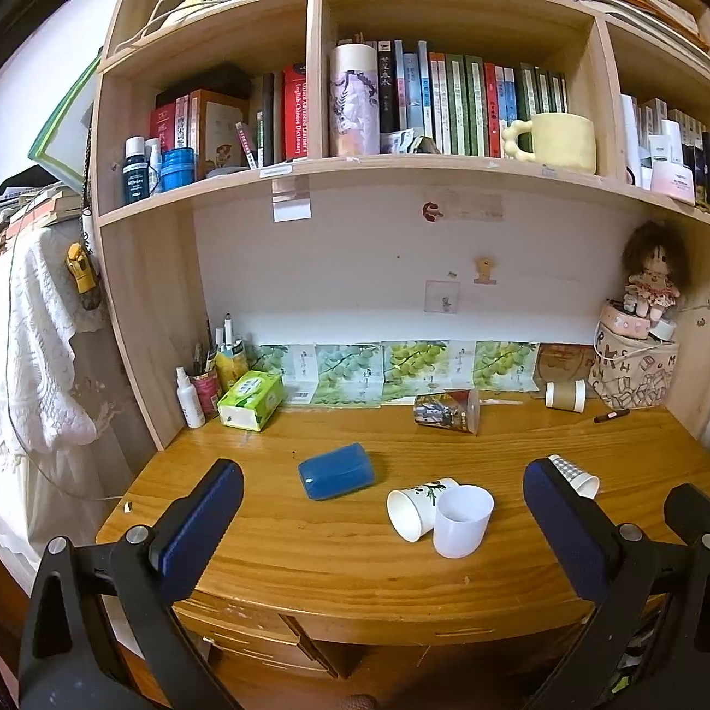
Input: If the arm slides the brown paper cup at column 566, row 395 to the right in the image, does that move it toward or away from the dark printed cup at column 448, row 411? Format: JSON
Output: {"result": "away from"}
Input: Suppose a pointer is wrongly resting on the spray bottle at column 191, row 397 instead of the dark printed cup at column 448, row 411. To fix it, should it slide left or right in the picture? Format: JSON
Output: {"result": "right"}
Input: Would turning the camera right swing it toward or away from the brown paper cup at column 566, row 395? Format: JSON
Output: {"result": "toward"}
